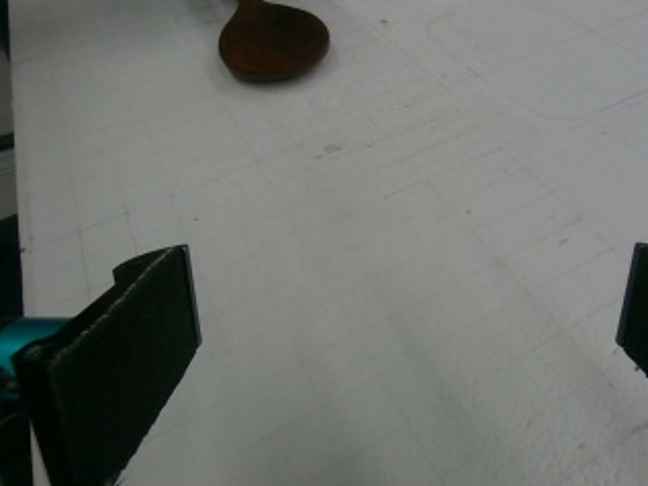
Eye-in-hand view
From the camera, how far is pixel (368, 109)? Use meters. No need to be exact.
0.27 m
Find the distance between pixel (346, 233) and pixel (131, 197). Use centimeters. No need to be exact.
12 cm
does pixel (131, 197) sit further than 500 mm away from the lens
nope
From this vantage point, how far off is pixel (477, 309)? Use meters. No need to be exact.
0.18 m
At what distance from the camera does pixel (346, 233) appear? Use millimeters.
209 mm
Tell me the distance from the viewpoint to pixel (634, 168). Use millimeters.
214 mm
